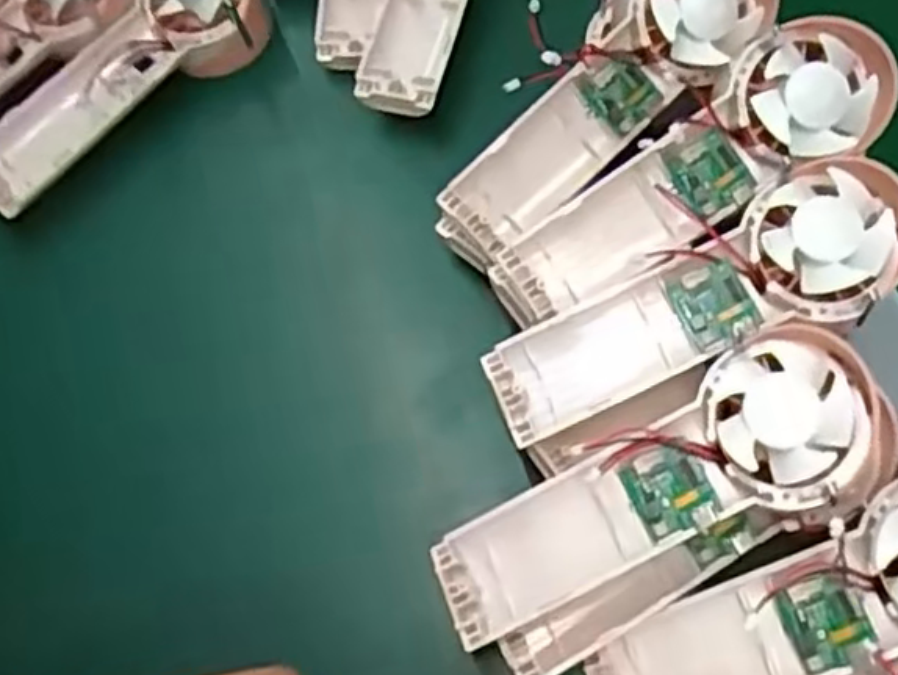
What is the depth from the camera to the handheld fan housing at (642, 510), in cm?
35.7
